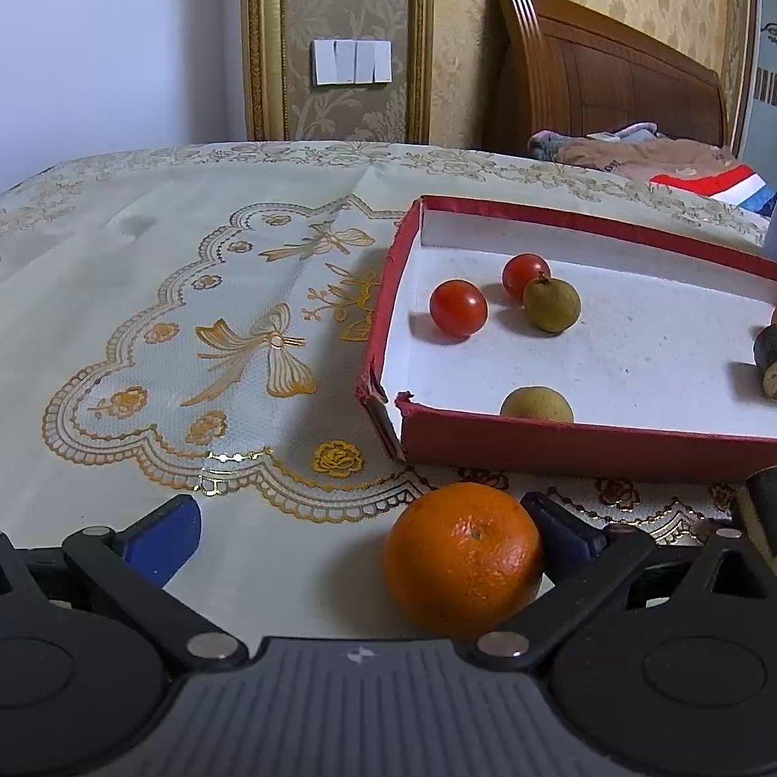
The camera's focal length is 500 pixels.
I'd like the distance from the camera to the tomato at [457, 303]. 224 mm.
Am I right that the tomato at [457, 303] is wider than 40 mm? Return a boolean. False
Camera-wise, the kiwi at [530, 402] or the orange at [461, 557], which is closer? The orange.
